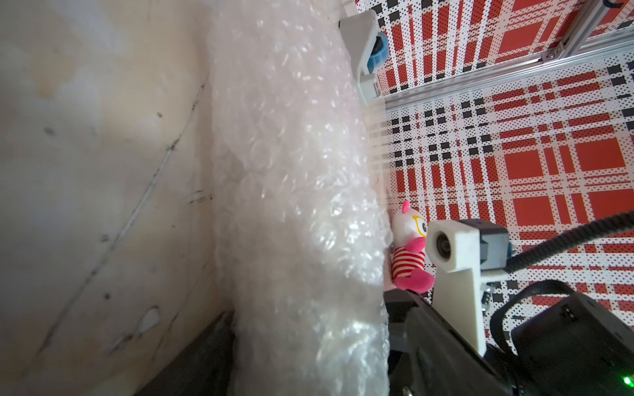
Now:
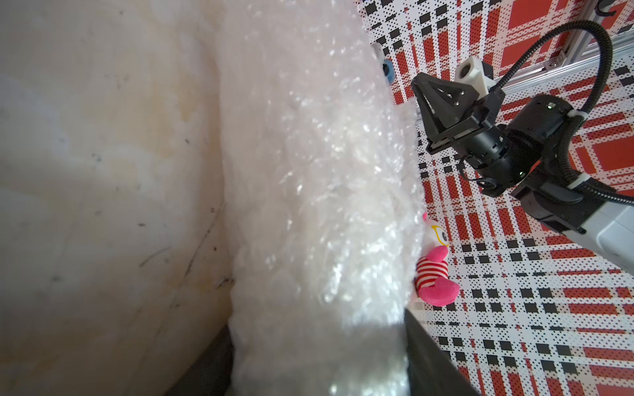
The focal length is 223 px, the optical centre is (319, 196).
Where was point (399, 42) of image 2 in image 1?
[396, 13]
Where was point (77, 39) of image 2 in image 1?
out of view
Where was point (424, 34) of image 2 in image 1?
[424, 6]
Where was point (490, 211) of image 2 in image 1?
[471, 202]
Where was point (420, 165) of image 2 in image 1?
[406, 151]
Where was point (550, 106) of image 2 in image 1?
moved
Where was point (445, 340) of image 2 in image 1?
hidden
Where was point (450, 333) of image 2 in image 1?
hidden
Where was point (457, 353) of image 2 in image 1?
hidden
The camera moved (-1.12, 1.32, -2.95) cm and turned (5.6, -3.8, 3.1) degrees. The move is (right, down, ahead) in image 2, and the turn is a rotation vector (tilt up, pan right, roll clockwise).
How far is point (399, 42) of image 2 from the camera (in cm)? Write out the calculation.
Same point in image 1: (396, 13)
Lens distortion: small, but non-square pixels can throw off triangulation
Depth by eye ≈ 55.0 cm
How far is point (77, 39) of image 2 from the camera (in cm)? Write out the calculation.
Same point in image 1: out of view, so can't triangulate
Depth by eye ≈ 6.3 cm
